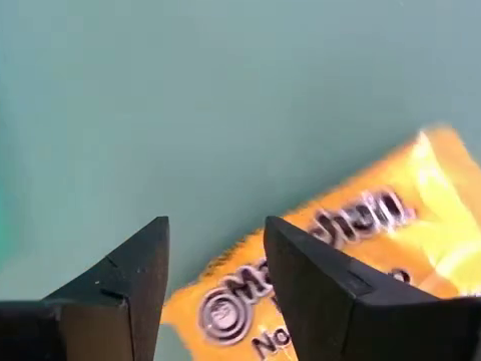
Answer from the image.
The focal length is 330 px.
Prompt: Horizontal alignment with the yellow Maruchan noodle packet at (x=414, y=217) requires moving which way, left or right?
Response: Hmm, right.

